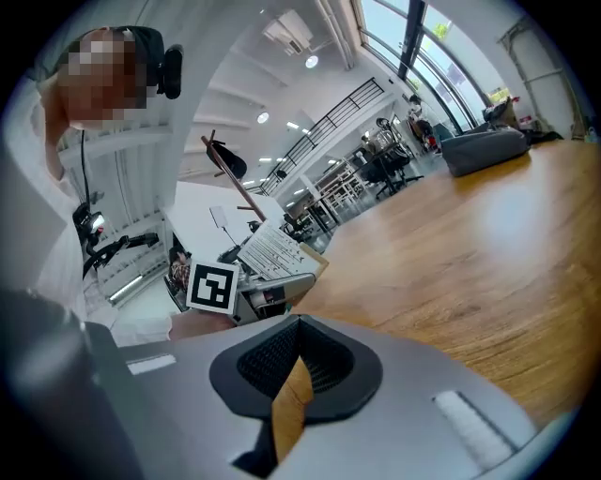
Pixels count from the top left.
Please estimate how far the card stand near (x=273, y=248) lies from point (x=202, y=199). Report lengths in meters.
Answer:
3.77
quick q: point (x=223, y=256) farther from cam than point (x=273, y=182)?
Answer:
no
Which one is closer to the lens, the card stand near (x=273, y=248) or point (x=234, y=241), in this image?
Answer:
card stand near (x=273, y=248)
Can you see whether point (x=327, y=313) or point (x=202, y=199) is farther from the camera?
Answer:
point (x=202, y=199)
